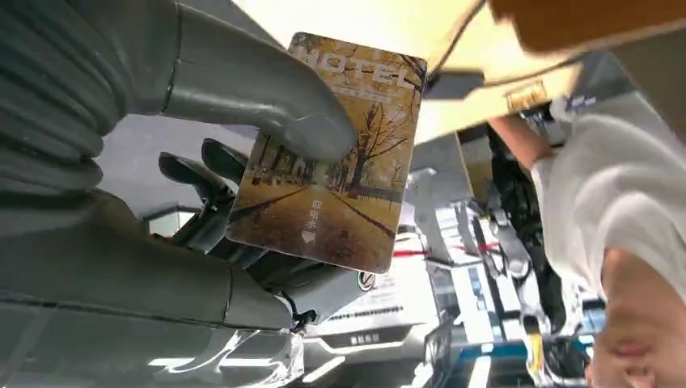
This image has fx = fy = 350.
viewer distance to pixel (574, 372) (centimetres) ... 190.4
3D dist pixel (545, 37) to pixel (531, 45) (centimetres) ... 1.0
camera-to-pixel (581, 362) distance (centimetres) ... 192.8
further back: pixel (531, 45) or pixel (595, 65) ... pixel (595, 65)
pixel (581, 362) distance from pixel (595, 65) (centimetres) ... 207.7
